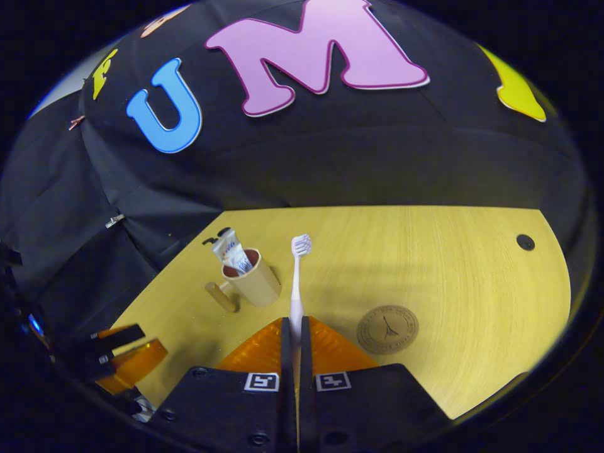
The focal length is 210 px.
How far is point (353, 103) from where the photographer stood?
0.307 meters

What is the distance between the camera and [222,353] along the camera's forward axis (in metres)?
0.272

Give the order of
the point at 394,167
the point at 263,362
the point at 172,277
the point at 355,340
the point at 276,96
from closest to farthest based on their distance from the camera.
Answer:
the point at 263,362 → the point at 355,340 → the point at 276,96 → the point at 394,167 → the point at 172,277

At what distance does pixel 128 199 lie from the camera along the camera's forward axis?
66.5cm

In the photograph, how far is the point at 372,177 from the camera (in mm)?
441

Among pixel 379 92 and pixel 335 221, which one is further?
pixel 335 221

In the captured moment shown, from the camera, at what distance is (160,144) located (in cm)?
47.6

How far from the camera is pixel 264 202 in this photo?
63.0 centimetres

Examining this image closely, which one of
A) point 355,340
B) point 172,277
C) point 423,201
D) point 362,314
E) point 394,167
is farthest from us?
point 172,277

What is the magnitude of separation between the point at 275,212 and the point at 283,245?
176mm

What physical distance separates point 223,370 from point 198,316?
38.4 centimetres

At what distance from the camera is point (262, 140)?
0.433 metres

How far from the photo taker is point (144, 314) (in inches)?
15.57

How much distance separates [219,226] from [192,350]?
1.607ft

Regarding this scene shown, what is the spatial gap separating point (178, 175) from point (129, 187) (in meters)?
0.374

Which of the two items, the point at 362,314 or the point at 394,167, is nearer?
the point at 362,314

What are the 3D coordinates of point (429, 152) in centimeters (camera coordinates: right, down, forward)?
(26.4, -17.3, 33.3)

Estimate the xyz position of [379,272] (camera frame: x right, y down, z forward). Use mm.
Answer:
(140, 93, 341)

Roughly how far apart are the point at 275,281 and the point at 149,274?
3.116ft

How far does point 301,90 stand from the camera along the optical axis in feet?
1.004

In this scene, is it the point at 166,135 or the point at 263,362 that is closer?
the point at 263,362

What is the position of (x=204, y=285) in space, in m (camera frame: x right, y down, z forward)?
(-0.242, 0.166, 0.446)

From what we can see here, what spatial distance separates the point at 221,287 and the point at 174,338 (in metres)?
0.185
